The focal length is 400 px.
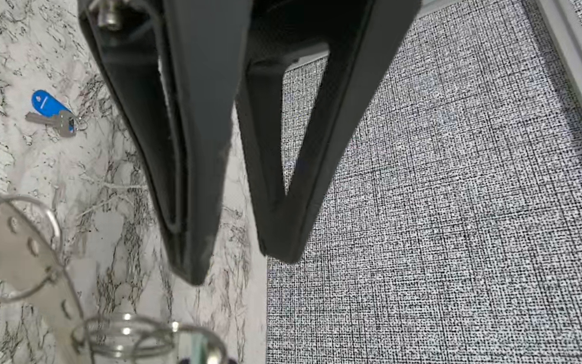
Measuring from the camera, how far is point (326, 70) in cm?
11.0

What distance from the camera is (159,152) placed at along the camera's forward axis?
4.18 inches

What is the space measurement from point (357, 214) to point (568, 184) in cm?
27.1

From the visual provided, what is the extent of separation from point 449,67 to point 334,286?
0.399m

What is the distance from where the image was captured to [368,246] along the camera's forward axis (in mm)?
675

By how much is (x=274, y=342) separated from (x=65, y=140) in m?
0.464

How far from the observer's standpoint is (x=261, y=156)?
13.2 cm

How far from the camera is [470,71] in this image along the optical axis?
0.713 m

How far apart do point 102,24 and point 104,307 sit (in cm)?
33.3

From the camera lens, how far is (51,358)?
30.8 cm

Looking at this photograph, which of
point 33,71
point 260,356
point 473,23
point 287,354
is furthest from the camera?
point 473,23

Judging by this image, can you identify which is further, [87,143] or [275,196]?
[87,143]

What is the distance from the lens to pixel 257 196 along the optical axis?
0.436 feet

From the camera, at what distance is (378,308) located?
63.4 centimetres

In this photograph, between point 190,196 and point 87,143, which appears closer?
point 190,196

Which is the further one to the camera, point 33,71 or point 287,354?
point 287,354

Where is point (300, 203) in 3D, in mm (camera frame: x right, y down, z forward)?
(1, 6, 119)

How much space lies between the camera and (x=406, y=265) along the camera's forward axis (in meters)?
0.641

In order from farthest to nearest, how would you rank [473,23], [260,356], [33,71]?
[473,23] > [260,356] > [33,71]

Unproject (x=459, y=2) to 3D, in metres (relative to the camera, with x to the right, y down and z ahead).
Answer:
(0.293, -0.306, 0.771)

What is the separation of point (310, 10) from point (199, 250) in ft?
0.233

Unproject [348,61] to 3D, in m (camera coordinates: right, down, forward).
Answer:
(0.014, -0.029, 0.105)

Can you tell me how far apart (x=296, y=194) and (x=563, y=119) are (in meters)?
0.629
